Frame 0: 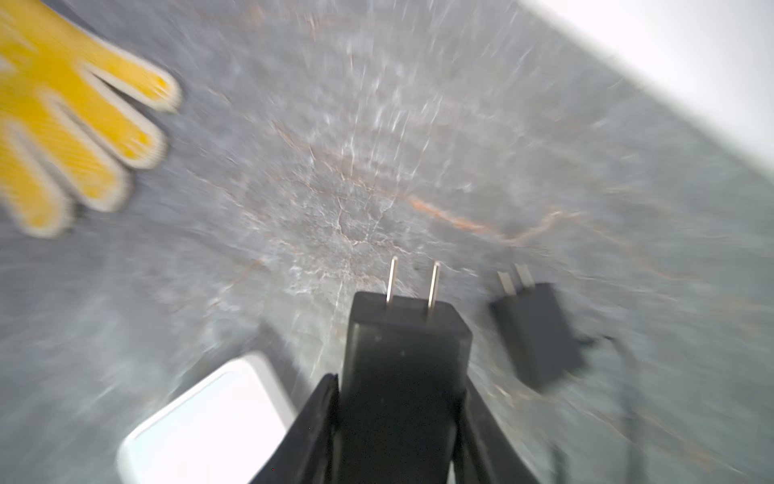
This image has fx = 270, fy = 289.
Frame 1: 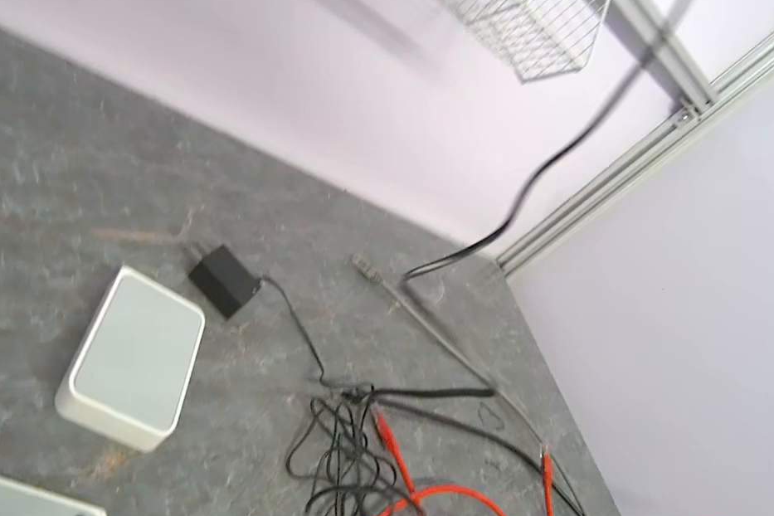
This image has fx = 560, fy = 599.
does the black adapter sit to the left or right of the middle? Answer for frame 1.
Left

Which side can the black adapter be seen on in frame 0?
Right

